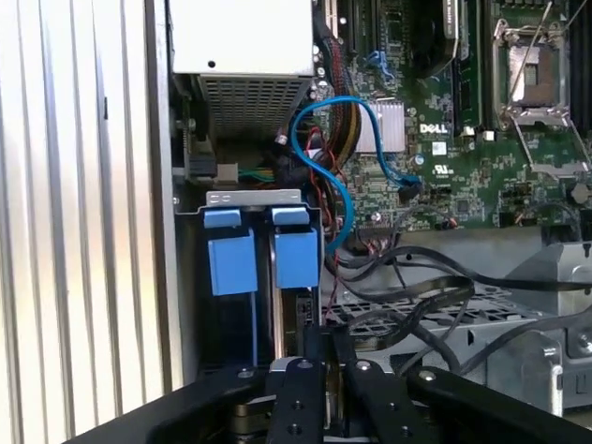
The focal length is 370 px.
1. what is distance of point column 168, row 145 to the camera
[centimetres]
15.6 centimetres.
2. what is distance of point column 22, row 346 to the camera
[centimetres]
29.0 centimetres.
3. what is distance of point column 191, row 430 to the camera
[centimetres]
8.7 centimetres.
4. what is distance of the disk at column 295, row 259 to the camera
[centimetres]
17.7 centimetres.
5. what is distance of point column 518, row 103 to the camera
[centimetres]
34.6 centimetres.
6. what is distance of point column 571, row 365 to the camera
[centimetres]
27.1 centimetres.
